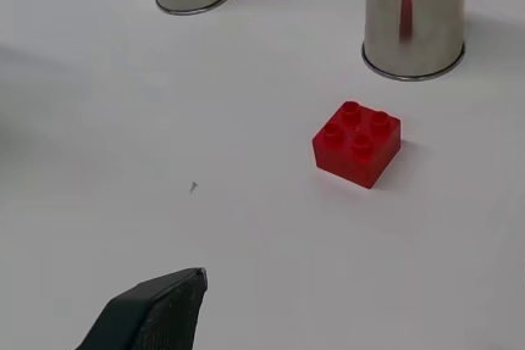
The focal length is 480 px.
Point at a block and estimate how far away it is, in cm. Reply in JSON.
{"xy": [355, 144], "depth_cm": 21.8}
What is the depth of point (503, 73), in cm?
26.4
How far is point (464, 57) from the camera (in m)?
0.28
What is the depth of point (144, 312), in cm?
7.3
